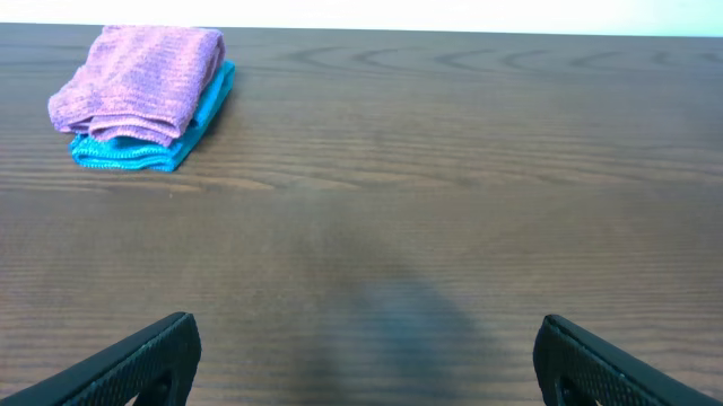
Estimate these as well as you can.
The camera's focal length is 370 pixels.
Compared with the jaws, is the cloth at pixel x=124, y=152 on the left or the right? left
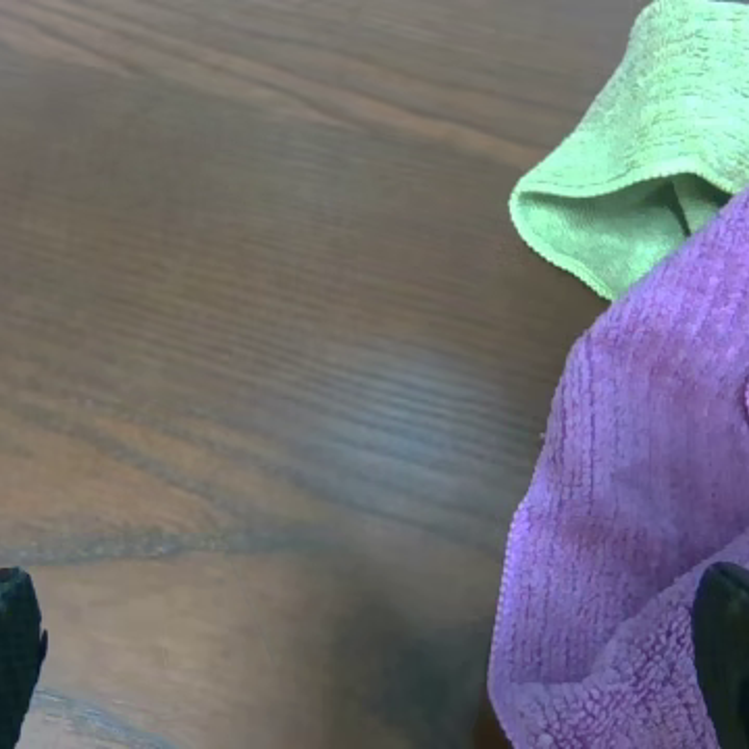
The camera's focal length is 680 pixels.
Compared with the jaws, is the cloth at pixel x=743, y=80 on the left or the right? right
